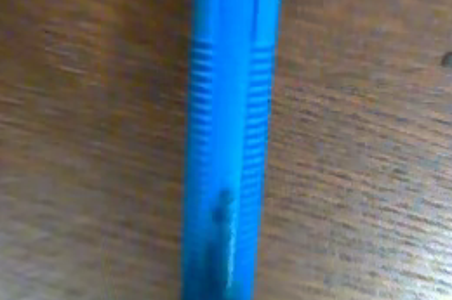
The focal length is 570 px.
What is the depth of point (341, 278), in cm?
9.7
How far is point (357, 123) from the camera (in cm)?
8.5
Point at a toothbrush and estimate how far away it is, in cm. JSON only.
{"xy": [237, 4], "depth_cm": 7.3}
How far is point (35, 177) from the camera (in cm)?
9.1
